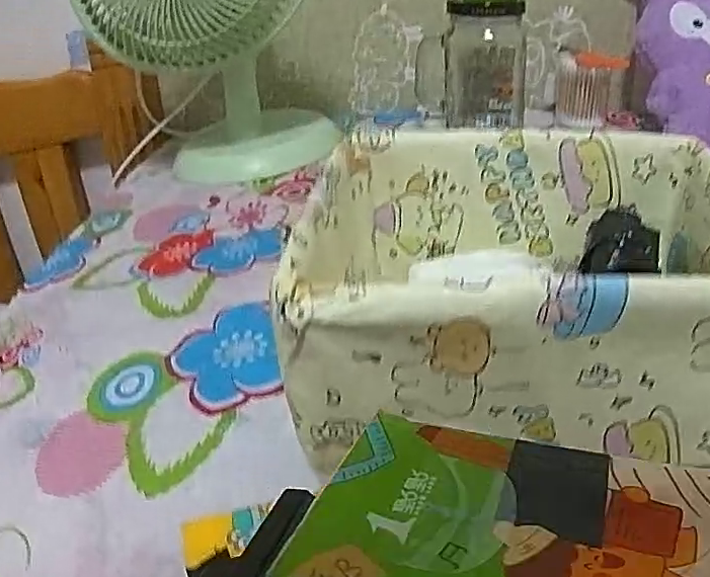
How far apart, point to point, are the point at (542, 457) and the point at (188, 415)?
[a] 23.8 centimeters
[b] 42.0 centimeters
[a]
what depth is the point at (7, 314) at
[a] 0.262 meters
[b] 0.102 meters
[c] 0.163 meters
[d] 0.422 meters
[d]
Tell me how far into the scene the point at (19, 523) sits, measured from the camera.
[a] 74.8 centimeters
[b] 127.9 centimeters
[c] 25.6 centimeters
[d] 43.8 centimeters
[c]
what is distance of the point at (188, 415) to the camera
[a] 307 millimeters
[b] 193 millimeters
[a]
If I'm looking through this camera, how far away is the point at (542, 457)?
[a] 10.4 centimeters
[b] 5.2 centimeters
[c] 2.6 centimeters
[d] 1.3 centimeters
[a]
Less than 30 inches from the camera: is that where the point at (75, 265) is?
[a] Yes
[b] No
[a]
